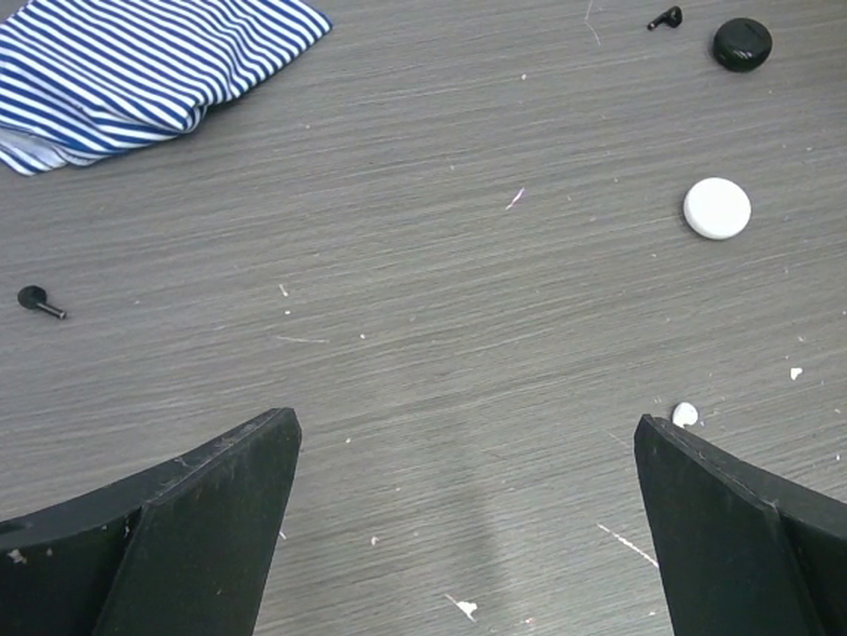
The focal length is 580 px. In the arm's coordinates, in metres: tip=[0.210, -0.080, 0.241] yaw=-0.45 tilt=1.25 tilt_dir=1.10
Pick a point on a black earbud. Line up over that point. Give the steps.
Black earbud: pixel (31, 296)
Where the gripper would land: (448, 516)
Gap right in the picture ≈ -0.284 m
Gap up in the picture ≈ 0.138 m
Picture right, in the arm's axes = (cos(yaw), sin(yaw)) = (cos(-0.45), sin(-0.45)) = (0.900, -0.435)
Picture up, in the arm's axes = (-sin(yaw), cos(yaw)) = (0.435, 0.900)
Move = gap right · picture right + gap up · picture up = -0.284 · (0.900, -0.435) + 0.138 · (0.435, 0.900) = (-0.196, 0.248) m
New position = tip + move = (0.210, -0.080) + (-0.196, 0.248) = (0.014, 0.168) m
Length of the move = √((-0.196)² + 0.248²) = 0.316 m
Lined up before the move (within 0.02 m)? 0.316 ≥ 0.02, so no
